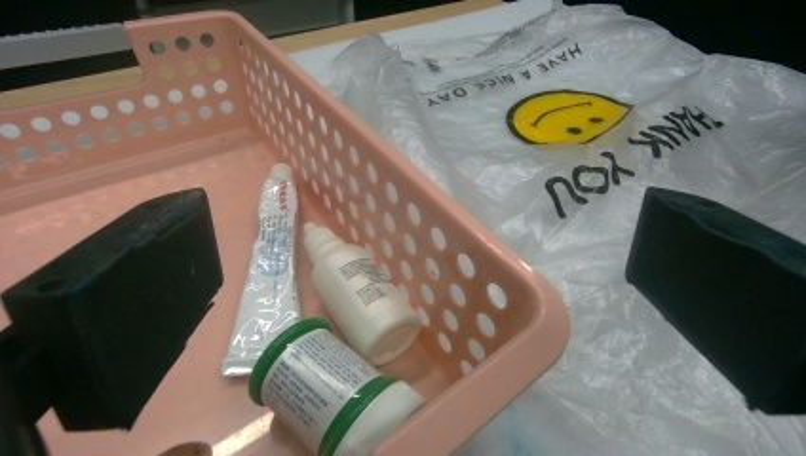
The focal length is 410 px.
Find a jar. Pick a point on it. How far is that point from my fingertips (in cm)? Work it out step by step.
Where the fingertips would meet: pixel (421, 210), depth ≈ 10.8 cm
Jar: pixel (327, 390), depth ≈ 13.6 cm
Ahead = object depth - fingertip depth = 13.6 - 10.8 = 2.8 cm
Right of the fingertips ≈ -3.0 cm
Down from the fingertips ≈ 5.8 cm
Straight-line distance = √(ahead² + right² + down²) = √(2.8² + (-3.0)² + 5.8²) = 7.1 cm
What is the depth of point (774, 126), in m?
0.349
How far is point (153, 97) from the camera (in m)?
0.265
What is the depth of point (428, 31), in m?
0.490
